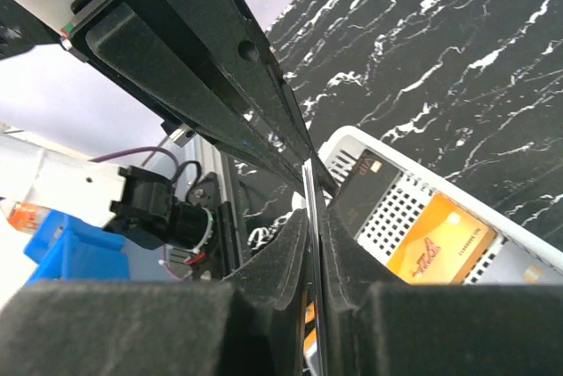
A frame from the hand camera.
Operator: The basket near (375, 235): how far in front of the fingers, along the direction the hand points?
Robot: 103 mm
